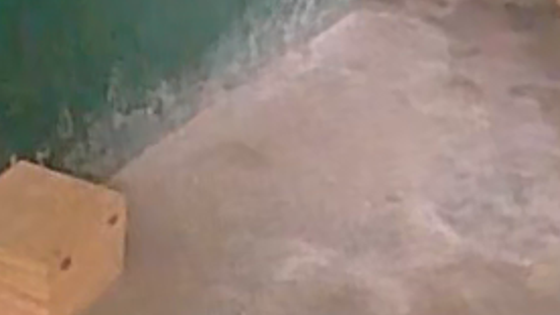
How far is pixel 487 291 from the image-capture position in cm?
185.6

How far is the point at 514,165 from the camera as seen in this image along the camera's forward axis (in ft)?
7.254

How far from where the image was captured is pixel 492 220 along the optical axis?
205.6cm

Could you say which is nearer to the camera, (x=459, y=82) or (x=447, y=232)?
(x=447, y=232)

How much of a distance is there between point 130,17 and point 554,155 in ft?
3.011

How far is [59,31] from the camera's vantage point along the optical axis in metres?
1.828

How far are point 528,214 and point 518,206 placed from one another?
24 mm

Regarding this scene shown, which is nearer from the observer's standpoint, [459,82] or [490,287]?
[490,287]

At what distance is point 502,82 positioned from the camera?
2.651 metres

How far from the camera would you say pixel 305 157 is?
84.95 inches

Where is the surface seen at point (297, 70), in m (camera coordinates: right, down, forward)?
(0.039, -0.197, 2.561)

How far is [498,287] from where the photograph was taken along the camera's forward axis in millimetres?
1866

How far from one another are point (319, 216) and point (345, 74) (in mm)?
652

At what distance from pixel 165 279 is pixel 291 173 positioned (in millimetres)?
447

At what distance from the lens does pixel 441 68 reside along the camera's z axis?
8.790ft

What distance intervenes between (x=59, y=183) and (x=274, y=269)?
14.76 inches

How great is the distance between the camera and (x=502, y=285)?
6.157 feet

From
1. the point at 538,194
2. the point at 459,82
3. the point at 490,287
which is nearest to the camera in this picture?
the point at 490,287

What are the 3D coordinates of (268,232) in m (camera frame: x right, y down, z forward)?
(-0.019, 0.125, 1.907)

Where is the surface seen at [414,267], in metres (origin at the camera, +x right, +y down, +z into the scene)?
(0.220, 0.178, 1.865)

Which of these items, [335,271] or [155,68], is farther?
[155,68]

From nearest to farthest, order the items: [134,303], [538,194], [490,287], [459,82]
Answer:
[134,303] < [490,287] < [538,194] < [459,82]

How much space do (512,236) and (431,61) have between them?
2.561ft
